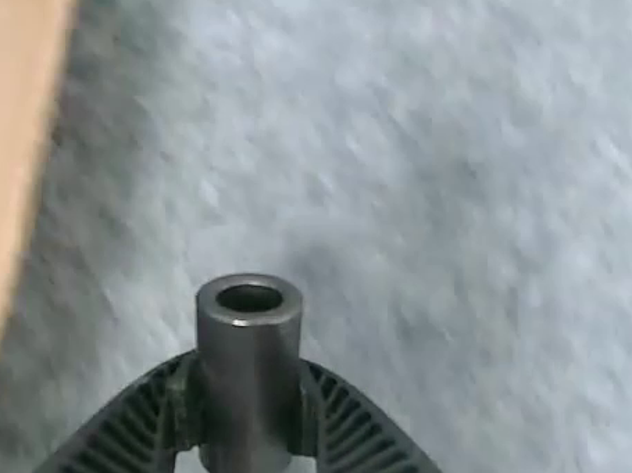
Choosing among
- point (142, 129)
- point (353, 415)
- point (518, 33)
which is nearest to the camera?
point (353, 415)

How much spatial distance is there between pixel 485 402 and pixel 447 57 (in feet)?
0.335

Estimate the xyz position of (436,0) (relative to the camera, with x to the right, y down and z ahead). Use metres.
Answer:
(0.037, -0.072, 0.198)

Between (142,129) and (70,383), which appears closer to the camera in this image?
(70,383)

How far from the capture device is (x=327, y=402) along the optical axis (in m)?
0.108

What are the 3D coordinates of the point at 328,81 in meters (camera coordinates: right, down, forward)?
(0.003, -0.044, 0.179)

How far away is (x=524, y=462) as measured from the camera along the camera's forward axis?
0.169 metres

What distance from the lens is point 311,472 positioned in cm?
14.9

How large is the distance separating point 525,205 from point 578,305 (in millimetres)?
33

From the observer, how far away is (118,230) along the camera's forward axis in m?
0.150

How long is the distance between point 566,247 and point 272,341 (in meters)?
0.121

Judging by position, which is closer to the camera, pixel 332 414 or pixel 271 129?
pixel 332 414

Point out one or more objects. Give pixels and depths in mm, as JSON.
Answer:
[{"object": "dark cylindrical metal sleeve", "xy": [246, 343], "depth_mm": 101}]

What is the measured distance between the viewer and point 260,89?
172 mm

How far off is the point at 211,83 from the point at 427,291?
81 millimetres

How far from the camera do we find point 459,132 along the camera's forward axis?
0.189 metres

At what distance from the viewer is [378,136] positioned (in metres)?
0.180

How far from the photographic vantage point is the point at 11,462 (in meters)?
0.130
